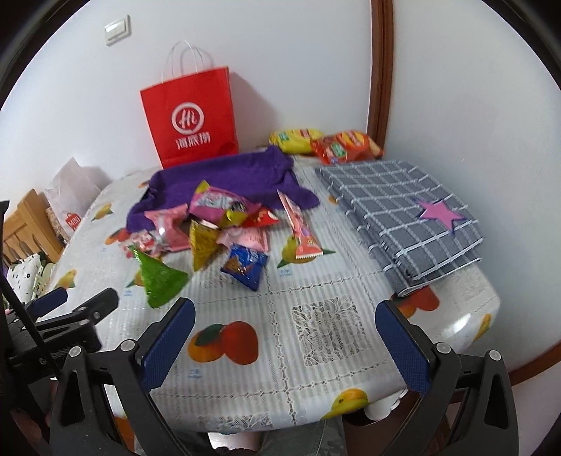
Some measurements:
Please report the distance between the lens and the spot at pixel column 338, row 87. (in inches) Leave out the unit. 22.0
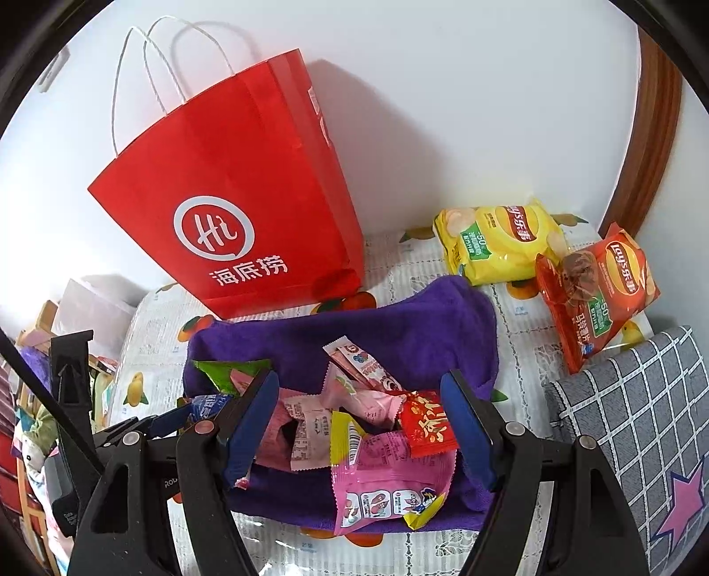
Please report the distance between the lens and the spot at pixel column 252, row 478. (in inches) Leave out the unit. 8.9
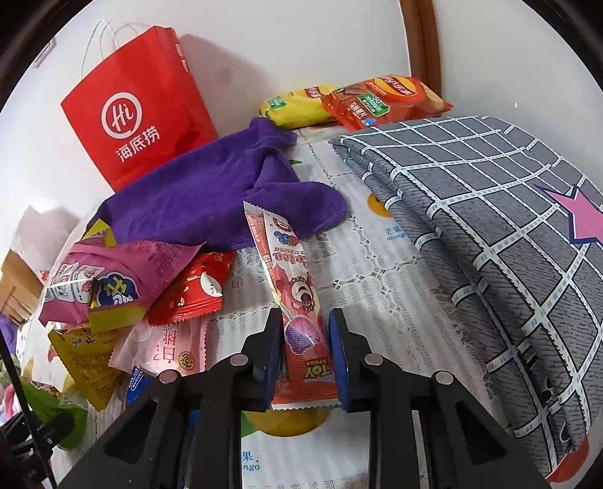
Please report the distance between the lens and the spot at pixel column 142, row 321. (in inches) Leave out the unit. 4.9
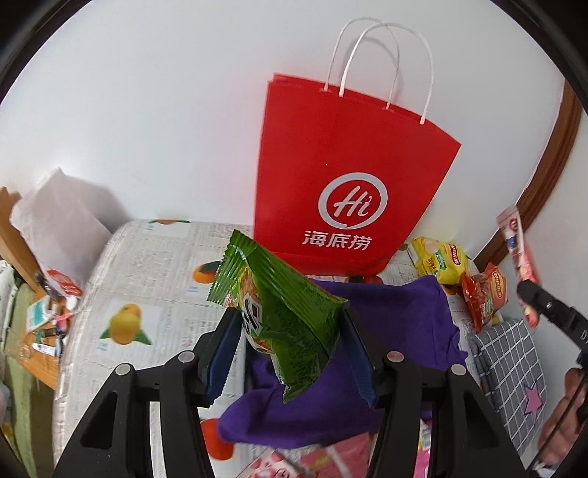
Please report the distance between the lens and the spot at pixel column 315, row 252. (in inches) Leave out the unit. 12.6
